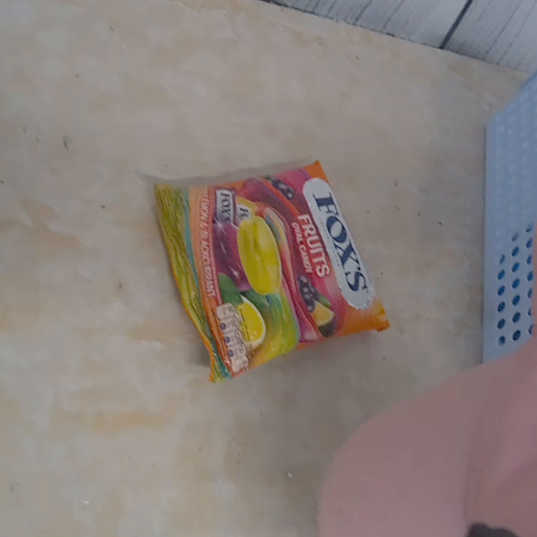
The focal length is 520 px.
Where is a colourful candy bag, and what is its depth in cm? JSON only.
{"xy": [271, 274], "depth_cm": 34.7}
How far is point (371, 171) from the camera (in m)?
0.459
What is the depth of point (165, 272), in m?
0.352
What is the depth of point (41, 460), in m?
0.284
